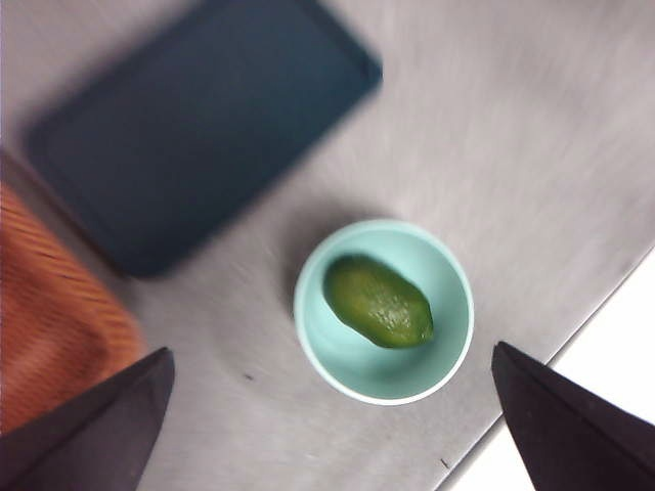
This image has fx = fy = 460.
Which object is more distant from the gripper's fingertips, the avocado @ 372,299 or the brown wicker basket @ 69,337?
the brown wicker basket

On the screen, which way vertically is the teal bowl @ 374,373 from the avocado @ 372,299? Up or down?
down

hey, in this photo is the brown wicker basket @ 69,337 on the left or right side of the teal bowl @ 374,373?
left

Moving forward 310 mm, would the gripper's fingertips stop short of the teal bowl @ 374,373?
no

